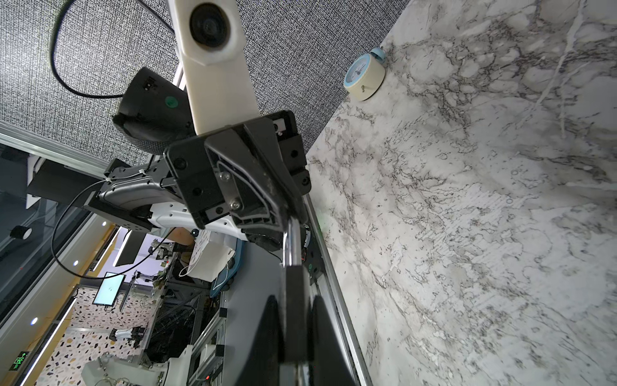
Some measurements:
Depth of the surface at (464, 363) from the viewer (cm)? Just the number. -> 21.3
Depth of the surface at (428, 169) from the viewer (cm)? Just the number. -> 32.0
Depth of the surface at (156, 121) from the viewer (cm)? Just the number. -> 19.4
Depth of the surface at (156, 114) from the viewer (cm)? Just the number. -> 19.3
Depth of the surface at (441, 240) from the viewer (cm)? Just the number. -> 27.1
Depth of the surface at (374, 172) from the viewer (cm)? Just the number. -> 40.8
